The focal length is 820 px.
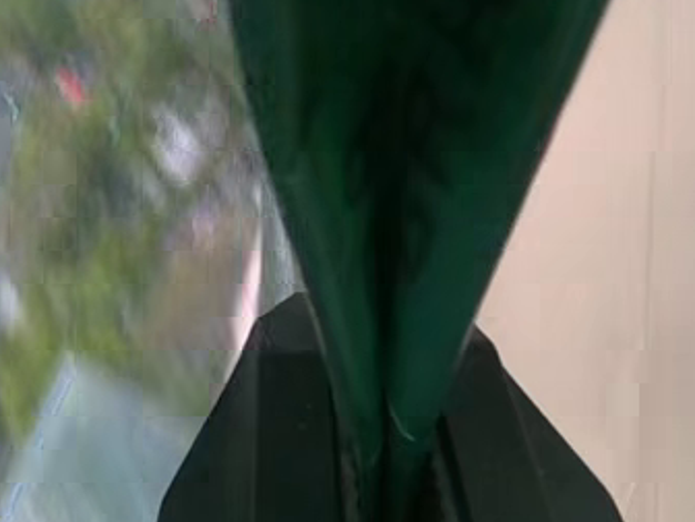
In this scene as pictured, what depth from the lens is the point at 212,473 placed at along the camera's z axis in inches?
2.43

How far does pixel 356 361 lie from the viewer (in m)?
0.062

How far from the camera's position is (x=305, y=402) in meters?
0.067

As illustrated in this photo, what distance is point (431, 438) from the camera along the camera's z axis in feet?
0.217

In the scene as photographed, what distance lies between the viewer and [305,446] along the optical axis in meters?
0.063

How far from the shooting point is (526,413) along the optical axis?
0.230 feet

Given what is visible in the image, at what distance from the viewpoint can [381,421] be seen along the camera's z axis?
0.064 meters

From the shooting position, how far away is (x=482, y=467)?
0.065 m
